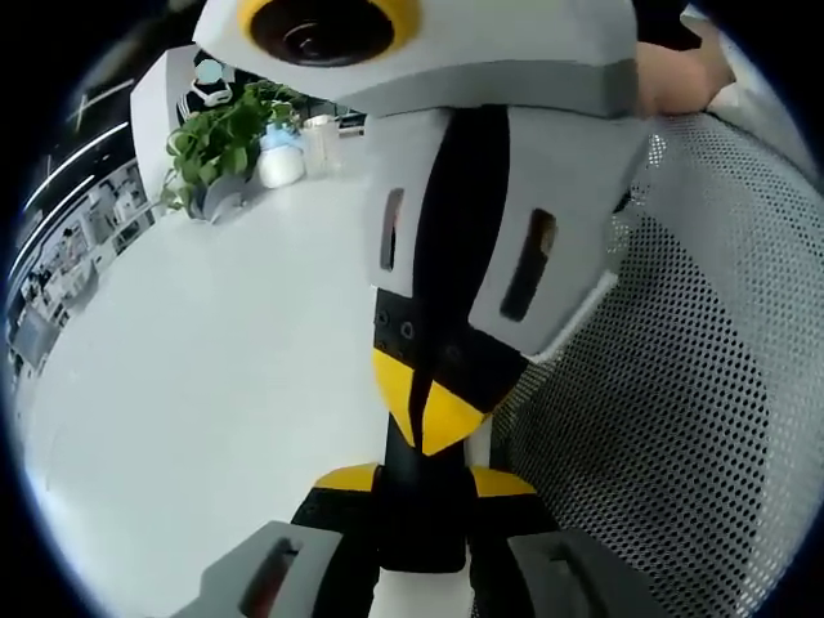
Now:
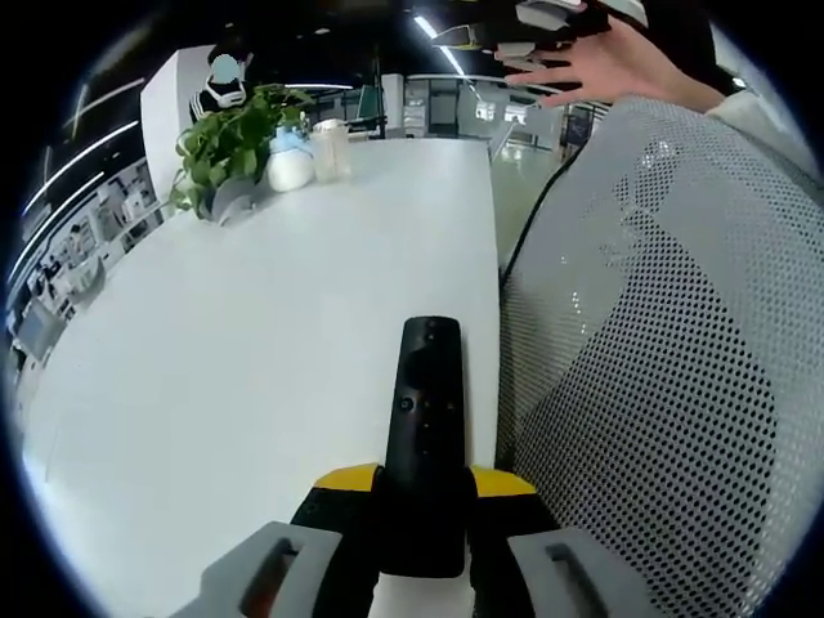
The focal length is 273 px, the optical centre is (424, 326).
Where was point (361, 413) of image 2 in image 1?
[356, 411]
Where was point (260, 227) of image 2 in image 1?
[252, 224]
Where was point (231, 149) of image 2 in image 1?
[221, 147]
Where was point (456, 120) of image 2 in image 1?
hidden
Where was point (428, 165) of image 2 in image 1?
hidden
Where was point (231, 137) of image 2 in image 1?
[221, 134]
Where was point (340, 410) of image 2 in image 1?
[335, 407]
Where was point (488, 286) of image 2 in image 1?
hidden
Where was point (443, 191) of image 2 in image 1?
hidden
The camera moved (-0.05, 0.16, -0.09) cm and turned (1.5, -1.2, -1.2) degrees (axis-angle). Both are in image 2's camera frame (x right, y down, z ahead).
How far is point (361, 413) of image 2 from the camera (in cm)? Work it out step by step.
Match in image 1: (356, 411)
Lens distortion: small
With the camera's turn undone = (356, 411) rotated by (-1.5, 1.2, 1.2) degrees = (360, 417)
Parallax in y = 417 − 413 = 4 px, too small to triangulate
Estimated depth ≈ 15.2 cm
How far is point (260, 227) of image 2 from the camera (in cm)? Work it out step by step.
Match in image 1: (252, 224)
Lens distortion: too large to triangulate
Estimated depth ≈ 35.9 cm
